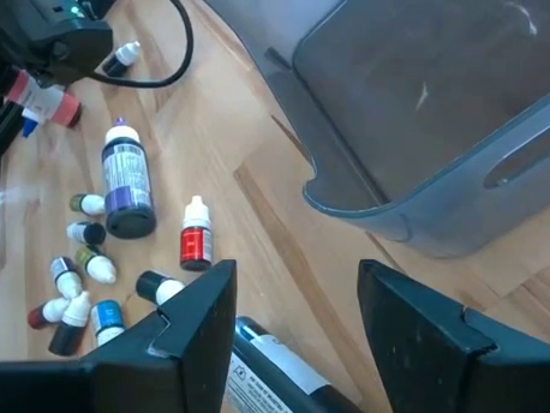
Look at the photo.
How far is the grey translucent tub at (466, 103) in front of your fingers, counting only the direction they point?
Roughly 88 mm.

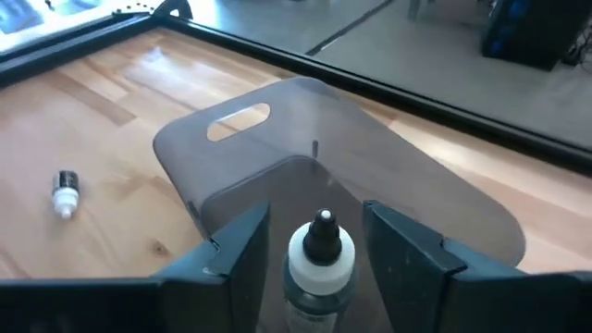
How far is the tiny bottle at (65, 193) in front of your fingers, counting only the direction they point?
Roughly 132 mm.

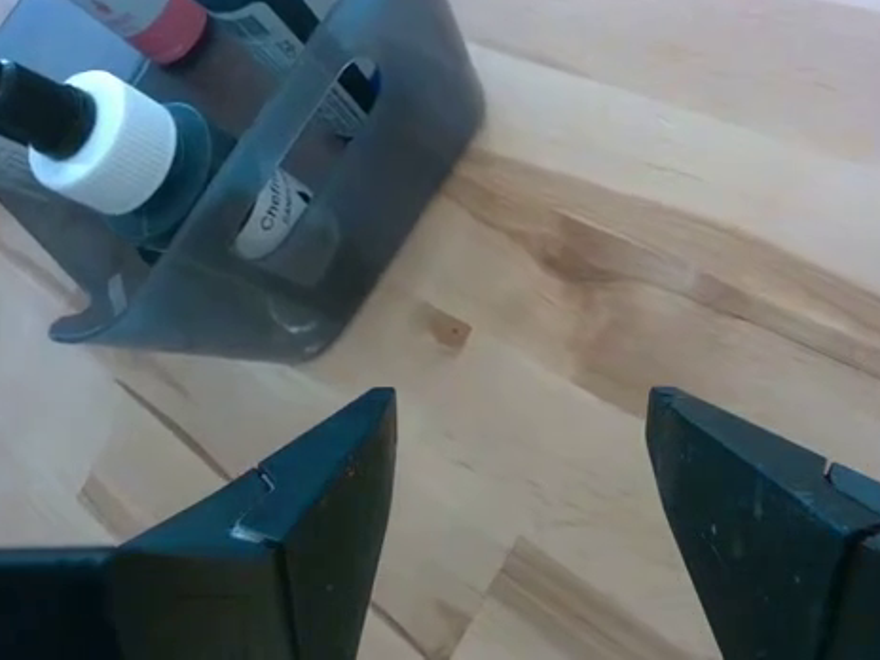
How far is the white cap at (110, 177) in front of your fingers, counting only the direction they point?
Roughly 51 mm.

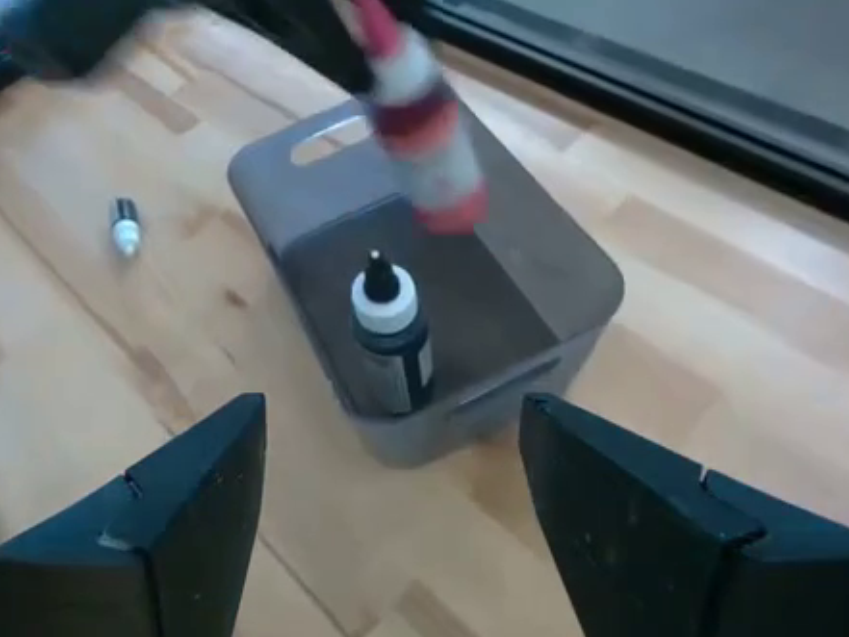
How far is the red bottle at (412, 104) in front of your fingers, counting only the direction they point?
Roughly 150 mm.

